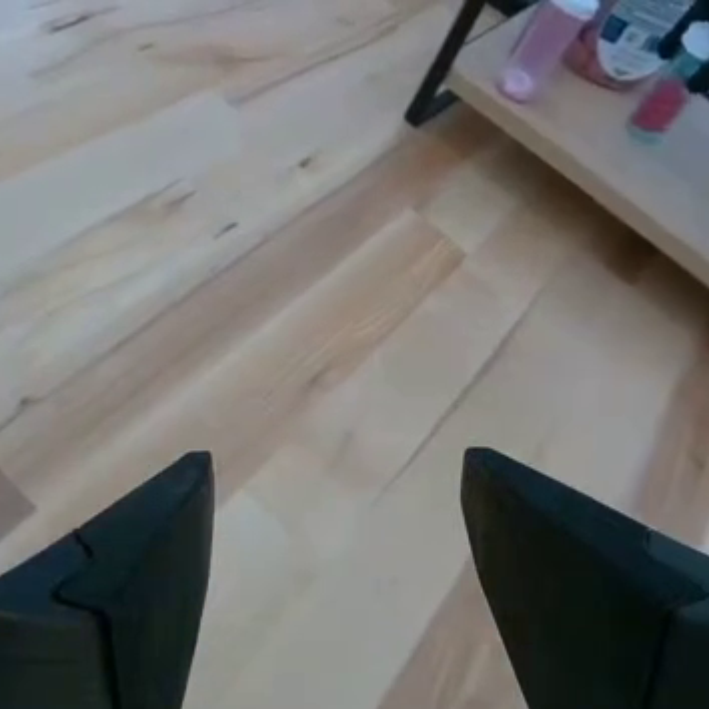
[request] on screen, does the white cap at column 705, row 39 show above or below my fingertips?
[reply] Above.
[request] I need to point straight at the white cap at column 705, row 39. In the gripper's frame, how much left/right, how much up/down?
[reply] 213 mm to the right, 102 mm up.
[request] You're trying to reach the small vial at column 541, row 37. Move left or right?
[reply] Right.
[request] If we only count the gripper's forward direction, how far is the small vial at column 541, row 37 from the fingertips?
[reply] 305 mm.
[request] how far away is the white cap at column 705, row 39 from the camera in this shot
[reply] 337 mm.
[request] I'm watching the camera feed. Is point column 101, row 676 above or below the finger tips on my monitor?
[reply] Below.
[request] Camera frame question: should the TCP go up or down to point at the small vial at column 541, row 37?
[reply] Up.
